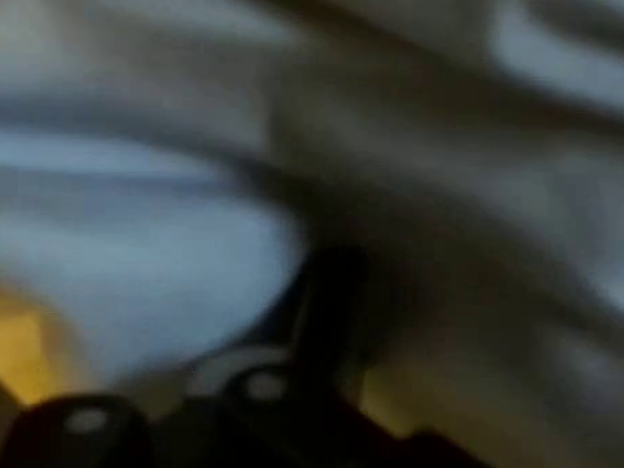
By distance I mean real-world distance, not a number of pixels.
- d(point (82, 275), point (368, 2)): 55 mm.
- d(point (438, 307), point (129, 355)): 44 mm.
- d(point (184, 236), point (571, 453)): 63 mm.
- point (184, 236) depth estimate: 147 mm.
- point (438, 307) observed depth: 144 mm.
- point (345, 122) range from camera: 139 mm.
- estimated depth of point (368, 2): 132 mm.
